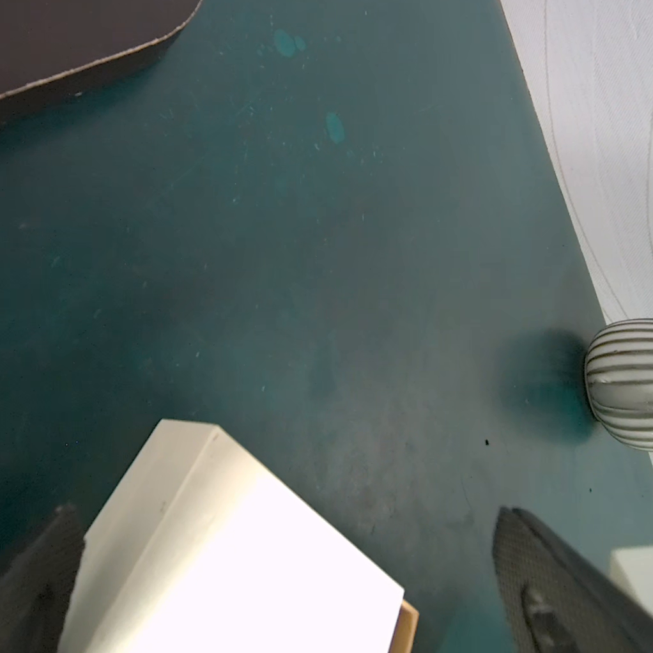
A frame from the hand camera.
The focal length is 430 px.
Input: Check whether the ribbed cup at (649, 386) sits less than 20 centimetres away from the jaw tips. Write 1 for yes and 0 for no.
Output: 0
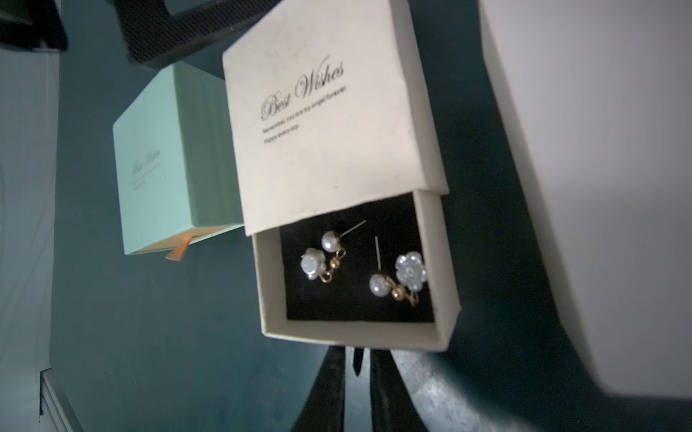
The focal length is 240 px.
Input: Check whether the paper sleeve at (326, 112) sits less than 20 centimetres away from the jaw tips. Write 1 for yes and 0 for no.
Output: 1
